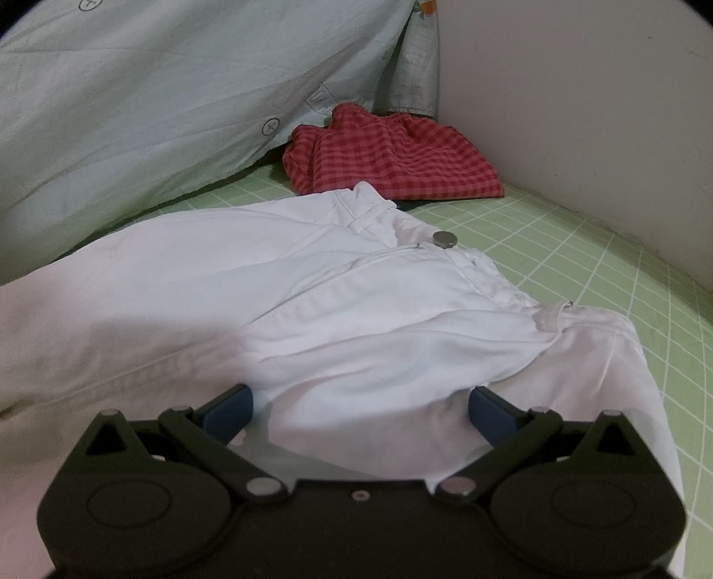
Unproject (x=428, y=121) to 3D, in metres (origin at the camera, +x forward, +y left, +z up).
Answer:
(0.423, -0.094, 0.265)

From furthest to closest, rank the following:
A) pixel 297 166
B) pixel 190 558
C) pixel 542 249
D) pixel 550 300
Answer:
pixel 297 166
pixel 542 249
pixel 550 300
pixel 190 558

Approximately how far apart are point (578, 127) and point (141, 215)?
58.3cm

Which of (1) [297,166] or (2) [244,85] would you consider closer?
(2) [244,85]

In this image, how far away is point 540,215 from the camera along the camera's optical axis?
36.8 cm

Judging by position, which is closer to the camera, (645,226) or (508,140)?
(645,226)

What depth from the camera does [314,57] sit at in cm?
35.0

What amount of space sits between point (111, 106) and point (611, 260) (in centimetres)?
55.2

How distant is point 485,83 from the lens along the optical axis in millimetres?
404

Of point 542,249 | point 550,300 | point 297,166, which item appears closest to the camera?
point 550,300

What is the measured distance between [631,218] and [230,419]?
1.613ft

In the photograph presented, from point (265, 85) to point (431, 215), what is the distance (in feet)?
0.861

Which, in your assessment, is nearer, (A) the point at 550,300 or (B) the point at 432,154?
(A) the point at 550,300

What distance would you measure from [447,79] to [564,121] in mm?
211

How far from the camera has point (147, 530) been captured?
0.118ft

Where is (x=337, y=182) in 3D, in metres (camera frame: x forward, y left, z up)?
(0.330, 0.027, 0.128)

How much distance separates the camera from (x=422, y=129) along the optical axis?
42.5 cm

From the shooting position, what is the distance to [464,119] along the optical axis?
46.4 cm

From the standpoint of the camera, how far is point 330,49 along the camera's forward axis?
0.359 meters

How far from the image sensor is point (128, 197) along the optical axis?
0.296m

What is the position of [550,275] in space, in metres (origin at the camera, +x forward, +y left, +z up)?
(0.256, -0.162, 0.026)

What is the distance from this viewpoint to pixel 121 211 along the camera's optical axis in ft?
0.990

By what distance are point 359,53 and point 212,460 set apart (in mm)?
537
